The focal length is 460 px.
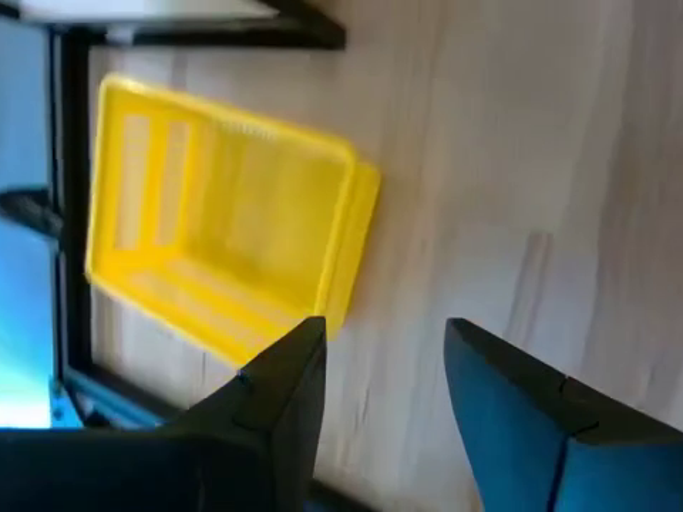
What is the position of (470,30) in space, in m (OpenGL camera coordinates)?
(0.056, 0.099, -0.200)

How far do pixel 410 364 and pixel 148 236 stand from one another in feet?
0.574

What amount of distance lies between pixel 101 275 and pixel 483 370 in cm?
24.5

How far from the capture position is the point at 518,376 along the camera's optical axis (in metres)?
0.074

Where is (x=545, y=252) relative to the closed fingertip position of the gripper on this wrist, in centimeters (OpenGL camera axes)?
(7.6, 2.2, -8.9)

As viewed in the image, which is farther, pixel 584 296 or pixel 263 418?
pixel 584 296

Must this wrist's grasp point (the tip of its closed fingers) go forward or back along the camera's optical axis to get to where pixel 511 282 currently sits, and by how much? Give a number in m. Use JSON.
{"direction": "forward", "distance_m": 0.099}

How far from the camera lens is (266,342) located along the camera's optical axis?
0.242 m

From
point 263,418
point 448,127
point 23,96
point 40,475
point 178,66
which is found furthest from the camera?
point 23,96

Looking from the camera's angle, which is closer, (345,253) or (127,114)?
(345,253)

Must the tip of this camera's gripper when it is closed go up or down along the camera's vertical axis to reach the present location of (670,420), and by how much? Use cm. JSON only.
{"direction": "down", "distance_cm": 4.8}

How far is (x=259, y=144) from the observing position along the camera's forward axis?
0.866ft

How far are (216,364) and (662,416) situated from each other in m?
0.250

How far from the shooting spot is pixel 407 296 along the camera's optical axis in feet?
0.768

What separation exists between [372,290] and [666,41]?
0.533ft

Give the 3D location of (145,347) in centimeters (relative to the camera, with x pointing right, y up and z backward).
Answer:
(-14.6, -6.8, -34.5)

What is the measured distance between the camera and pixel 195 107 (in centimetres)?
22.7

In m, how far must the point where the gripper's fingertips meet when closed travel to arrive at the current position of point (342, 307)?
0.132

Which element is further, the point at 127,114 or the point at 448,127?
the point at 127,114

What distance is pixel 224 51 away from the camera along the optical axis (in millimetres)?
267

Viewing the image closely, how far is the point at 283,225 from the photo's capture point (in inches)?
10.40

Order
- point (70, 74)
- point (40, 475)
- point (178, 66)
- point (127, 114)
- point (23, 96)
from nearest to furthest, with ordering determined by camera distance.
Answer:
point (40, 475), point (127, 114), point (178, 66), point (70, 74), point (23, 96)

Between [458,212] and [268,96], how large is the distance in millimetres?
125

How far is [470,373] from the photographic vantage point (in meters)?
0.088

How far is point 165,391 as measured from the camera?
0.342 m

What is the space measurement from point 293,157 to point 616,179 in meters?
0.156

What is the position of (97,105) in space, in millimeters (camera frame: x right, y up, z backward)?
(-173, 106, -329)
